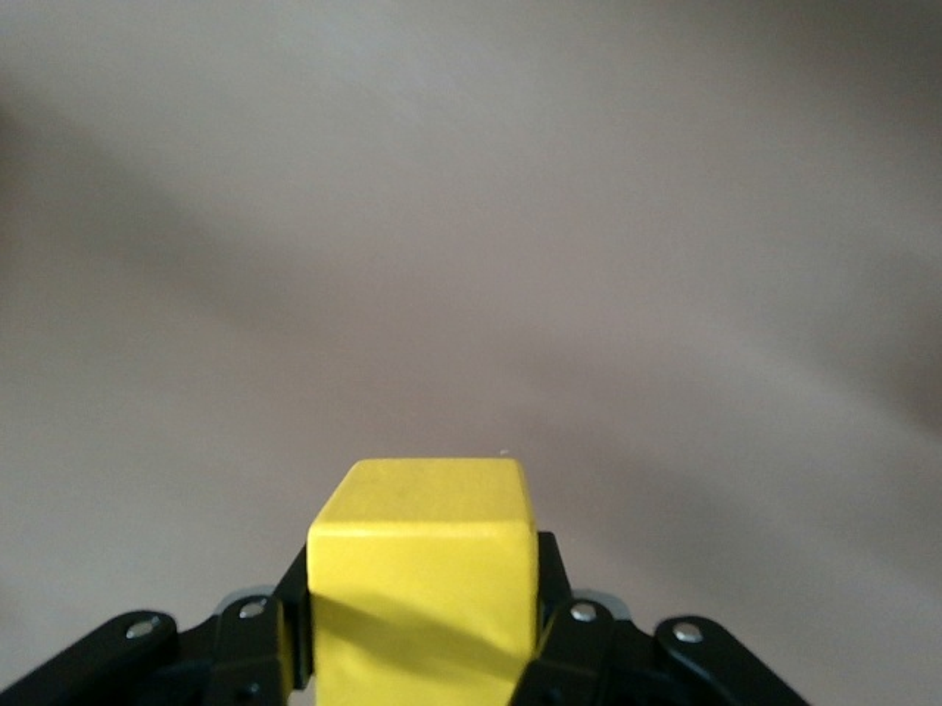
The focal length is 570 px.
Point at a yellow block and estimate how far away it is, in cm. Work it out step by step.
Location: (423, 543)
Edge pixels: (309, 582), (536, 582)
Span in pixels = 536 - 309 = 227 px
True span ~ 4.9 cm
Depth = focal length * true span / span in pixels = 570 * 4.9 / 227 = 12.3 cm
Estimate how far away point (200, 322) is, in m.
0.451
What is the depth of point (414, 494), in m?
0.140
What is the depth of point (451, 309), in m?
0.423
